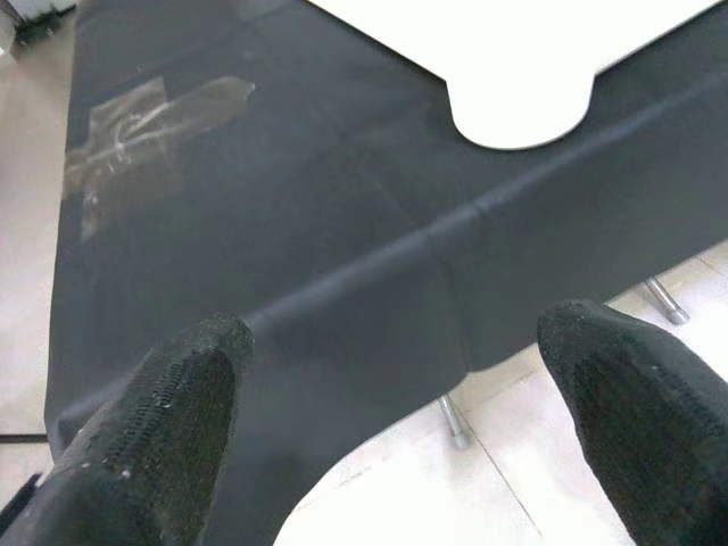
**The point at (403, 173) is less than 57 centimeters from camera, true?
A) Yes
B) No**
A) Yes

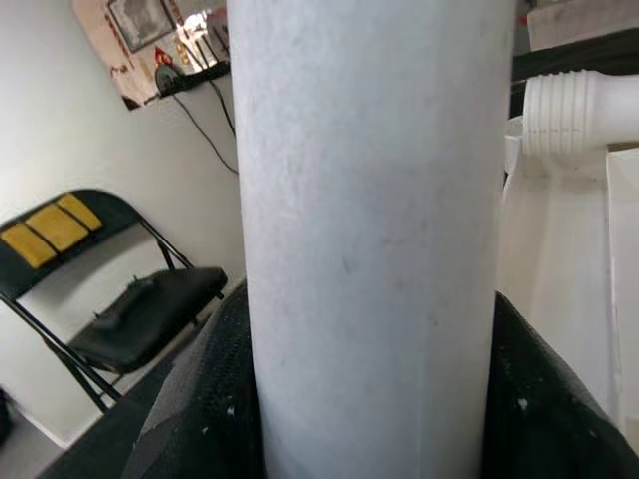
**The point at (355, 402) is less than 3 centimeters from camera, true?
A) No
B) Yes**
A) No

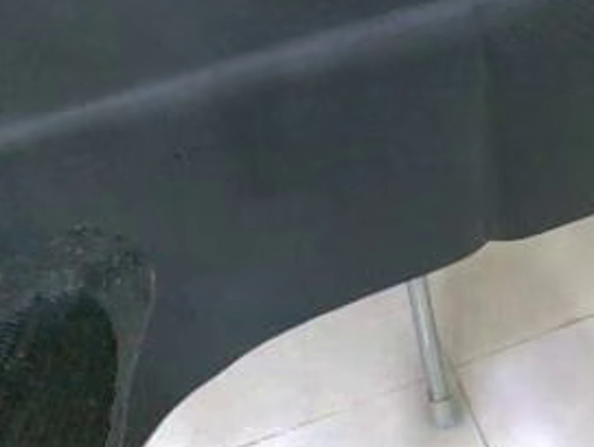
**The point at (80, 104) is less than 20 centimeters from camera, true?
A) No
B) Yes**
A) No

